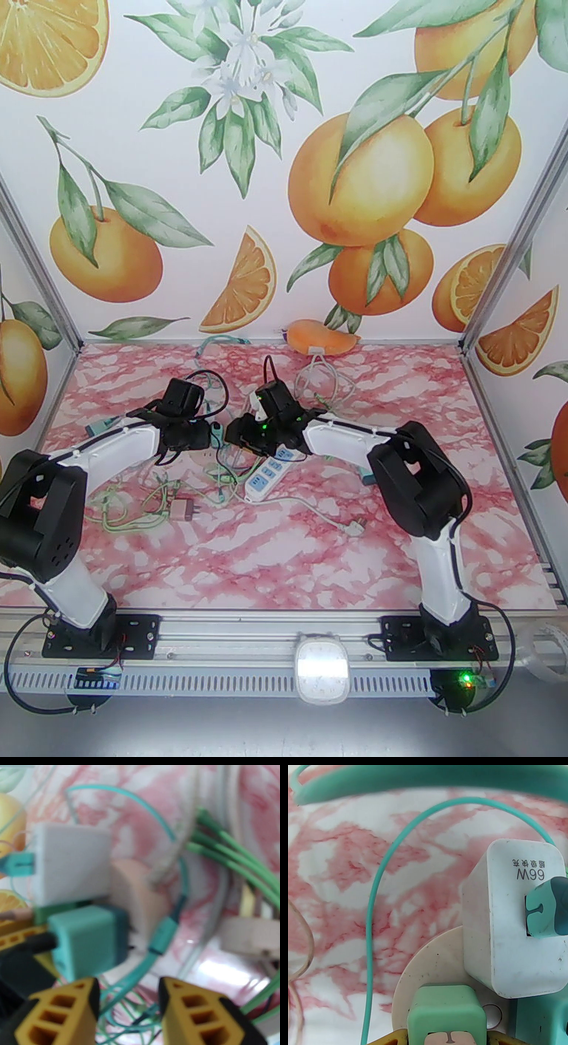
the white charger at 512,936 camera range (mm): 67
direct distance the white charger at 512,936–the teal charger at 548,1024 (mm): 37
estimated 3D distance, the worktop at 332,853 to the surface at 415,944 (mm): 81
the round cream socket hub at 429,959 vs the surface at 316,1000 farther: surface at 316,1000
